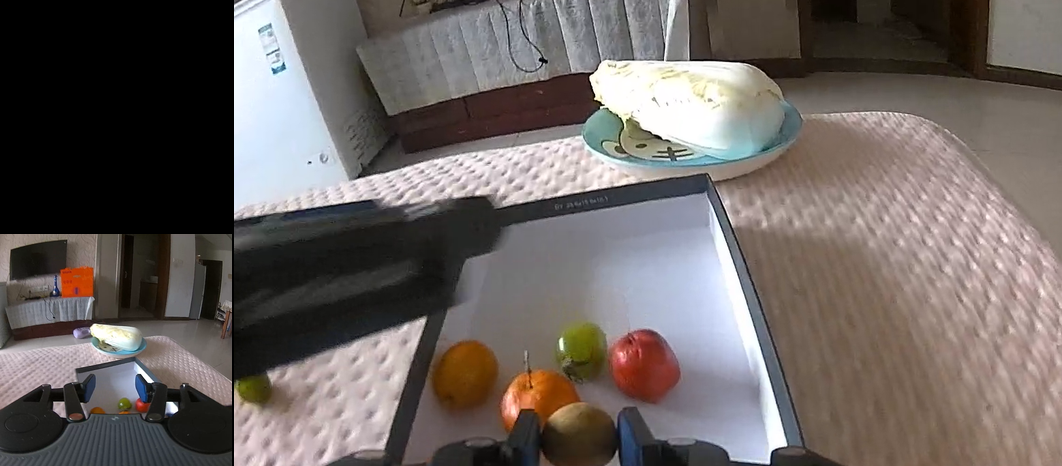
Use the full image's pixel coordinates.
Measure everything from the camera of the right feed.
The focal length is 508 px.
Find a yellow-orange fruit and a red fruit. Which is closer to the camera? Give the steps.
Yellow-orange fruit: pixel (465, 374), depth ~ 25.6 cm
Red fruit: pixel (644, 365), depth ~ 23.1 cm
Comparison: 23.1 < 25.6
Answer: red fruit
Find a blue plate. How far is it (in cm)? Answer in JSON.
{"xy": [786, 140], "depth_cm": 37.9}
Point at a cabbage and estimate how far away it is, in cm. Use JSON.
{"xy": [697, 95], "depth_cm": 38.1}
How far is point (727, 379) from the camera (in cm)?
24.9
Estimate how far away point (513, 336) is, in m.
0.30
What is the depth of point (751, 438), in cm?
21.9
